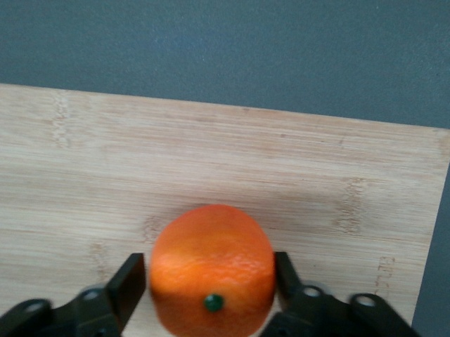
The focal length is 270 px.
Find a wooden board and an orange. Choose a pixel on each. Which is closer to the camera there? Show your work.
Wooden board: pixel (100, 168), depth ≈ 16.8 cm
Orange: pixel (211, 270), depth ≈ 12.0 cm
Depths: 12.0 < 16.8
Closer to the camera: orange
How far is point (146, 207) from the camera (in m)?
0.171
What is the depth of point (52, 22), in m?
0.164
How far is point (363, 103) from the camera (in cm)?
17.0
